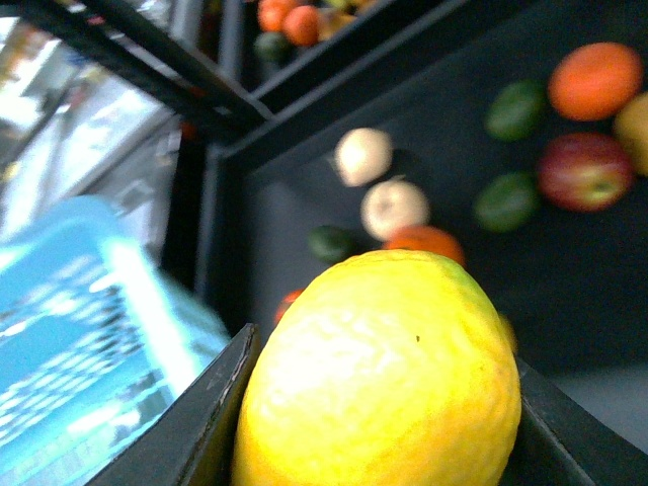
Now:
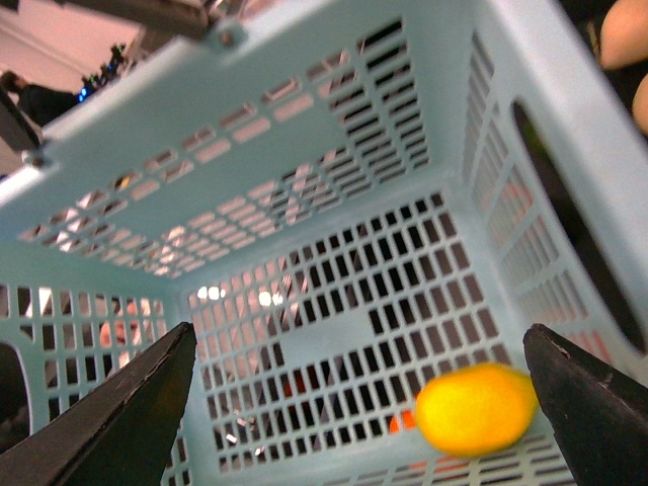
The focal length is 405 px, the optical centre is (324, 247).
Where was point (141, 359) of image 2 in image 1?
on the gripper
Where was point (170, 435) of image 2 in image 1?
on the gripper
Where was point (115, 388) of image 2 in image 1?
on the gripper
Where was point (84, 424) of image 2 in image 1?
on the gripper
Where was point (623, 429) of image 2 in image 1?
on the gripper
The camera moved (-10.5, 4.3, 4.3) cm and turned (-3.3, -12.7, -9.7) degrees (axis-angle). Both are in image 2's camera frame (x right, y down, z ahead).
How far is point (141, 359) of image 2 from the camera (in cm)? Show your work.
In image 1: it moves with the camera, so can't triangulate
Depth by eye ≈ 8.2 cm
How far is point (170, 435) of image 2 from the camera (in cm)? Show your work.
In image 1: it moves with the camera, so can't triangulate
Depth by eye ≈ 8.7 cm
